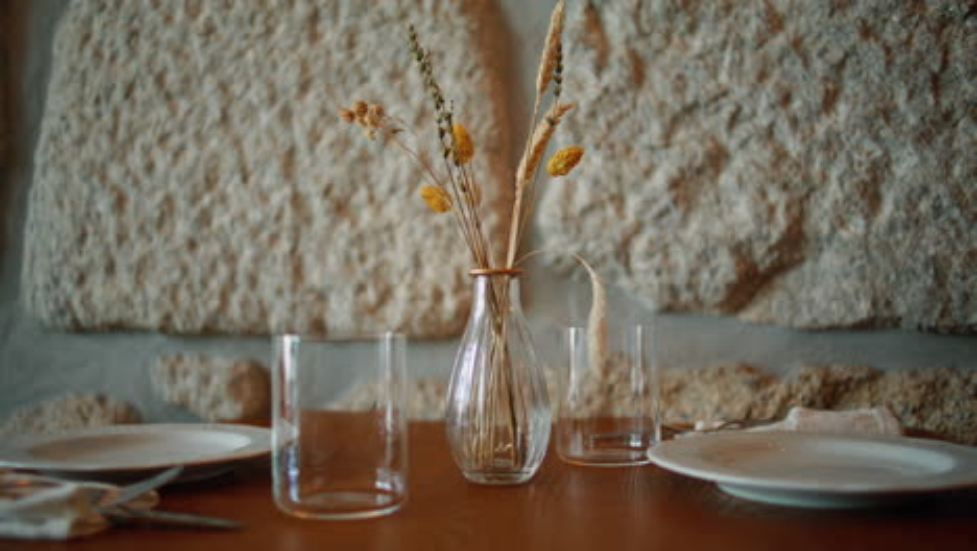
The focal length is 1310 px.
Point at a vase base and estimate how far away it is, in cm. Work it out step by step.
Position in the image: (499, 478)
Edge pixels: (464, 474), (531, 476)
Span in the image = √((531 - 464)² + (476 - 474)²) = 67 px
True span ≈ 4.3 cm
Depth = focal length × true span / span in the image = 1310 × 4.3 / 67 = 84.1 cm
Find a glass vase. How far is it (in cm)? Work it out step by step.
Position in the image: (497, 389)
Edge pixels: (495, 270), (499, 483)
Span in the image = √((499 - 495)² + (483 - 270)²) = 213 px
True span ≈ 13.8 cm
Depth = focal length × true span / span in the image = 1310 × 13.8 / 213 = 84.9 cm
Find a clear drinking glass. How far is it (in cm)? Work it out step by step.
Position in the image: (339, 426)
Edge pixels: (339, 339), (339, 518)
Span in the image = 518 - 339 = 179 px
True span ≈ 10.3 cm
Depth = focal length × true span / span in the image = 1310 × 10.3 / 179 = 75.4 cm
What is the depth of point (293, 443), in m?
0.748
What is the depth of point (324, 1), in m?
1.253
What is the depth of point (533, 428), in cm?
83.8
